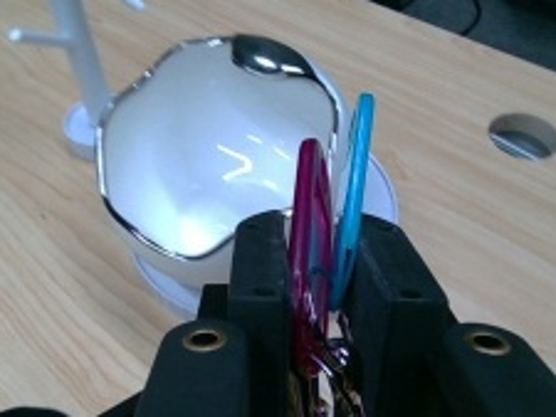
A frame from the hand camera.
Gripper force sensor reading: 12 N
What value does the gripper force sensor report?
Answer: 12 N
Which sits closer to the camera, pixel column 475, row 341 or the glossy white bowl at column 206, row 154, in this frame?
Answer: Pixel column 475, row 341.
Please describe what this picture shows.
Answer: A black gripper holds slender magenta and light blue items in front of a glossy white bowl with a wavy silver rim, with part of a white stand visible at the upper left.
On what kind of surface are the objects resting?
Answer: They are resting on a light tabletop with a wood-grain appearance.
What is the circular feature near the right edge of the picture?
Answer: It is a round hole in the tabletop.
